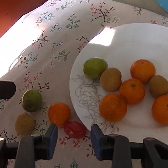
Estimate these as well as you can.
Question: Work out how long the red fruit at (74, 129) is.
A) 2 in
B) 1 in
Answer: B

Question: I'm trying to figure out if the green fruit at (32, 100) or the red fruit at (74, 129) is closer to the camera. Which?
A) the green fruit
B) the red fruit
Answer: B

